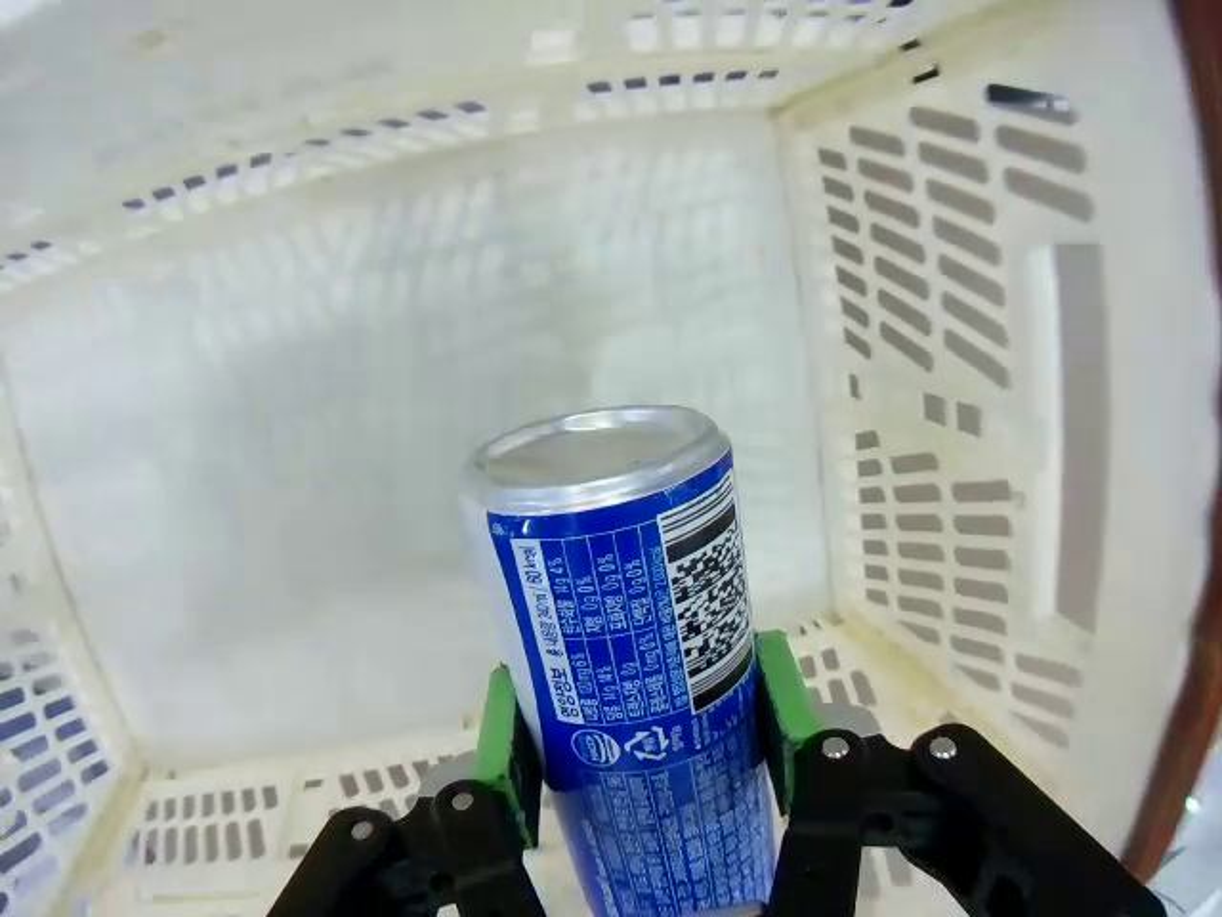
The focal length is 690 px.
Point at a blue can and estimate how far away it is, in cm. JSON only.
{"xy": [600, 511], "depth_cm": 10.1}
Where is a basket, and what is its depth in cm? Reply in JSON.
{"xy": [329, 243], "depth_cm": 23.0}
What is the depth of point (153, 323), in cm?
22.2
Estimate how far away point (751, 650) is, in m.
0.122
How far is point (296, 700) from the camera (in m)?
0.278
